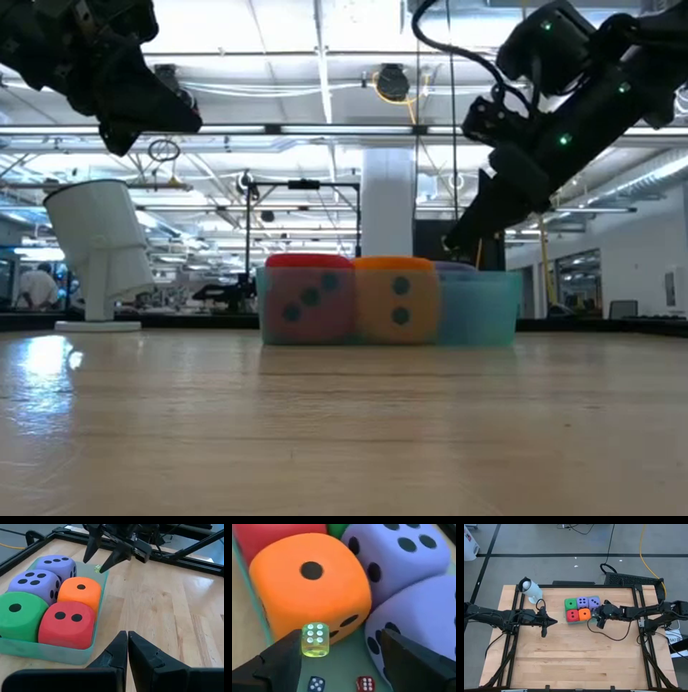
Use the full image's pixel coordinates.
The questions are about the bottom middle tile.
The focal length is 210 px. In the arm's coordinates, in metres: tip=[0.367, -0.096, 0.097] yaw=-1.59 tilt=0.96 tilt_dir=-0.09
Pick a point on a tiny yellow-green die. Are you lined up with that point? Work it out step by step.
Tiny yellow-green die: pixel (315, 640)
Going straight down, the gripper lands at: (324, 682)
Error right in the picture ≈ -0.014 m
Error up in the picture ≈ 0.000 m
Picture right, in the arm's axes = (cos(yaw), sin(yaw)) = (cos(-1.59), sin(-1.59)) = (-0.019, -1.000)
Picture up, in the arm's axes = (-sin(yaw), cos(yaw)) = (1.000, -0.019)
Move = error right × picture right + error up × picture up = -0.014 × (-0.019, -1.000) + 0.000 × (1.000, -0.019) = (0.000, 0.014) m
Target = tip + move = (0.367, -0.096) + (0.000, 0.014) = (0.367, -0.082) m
Distance to move = √(0.000² + 0.014²) = 0.014 m
Lined up (within 0.02 m)? 0.014 < 0.02, so yes
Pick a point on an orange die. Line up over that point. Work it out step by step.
Orange die: pixel (307, 582)
Going straight down, the gripper lands at: (324, 682)
Error right in the picture ≈ -0.019 m
Error up in the picture ≈ 0.049 m
Picture right, in the arm's axes = (cos(yaw), sin(yaw)) = (cos(-1.59), sin(-1.59)) = (-0.019, -1.000)
Picture up, in the arm's axes = (-sin(yaw), cos(yaw)) = (1.000, -0.019)
Move = error right × picture right + error up × picture up = -0.019 × (-0.019, -1.000) + 0.049 × (1.000, -0.019) = (0.049, 0.018) m
Target = tip + move = (0.367, -0.096) + (0.049, 0.018) = (0.416, -0.078) m
Distance to move = √(0.049² + 0.018²) = 0.052 m
Already lined up (within 0.02 m)? 0.052 ≥ 0.02, so no
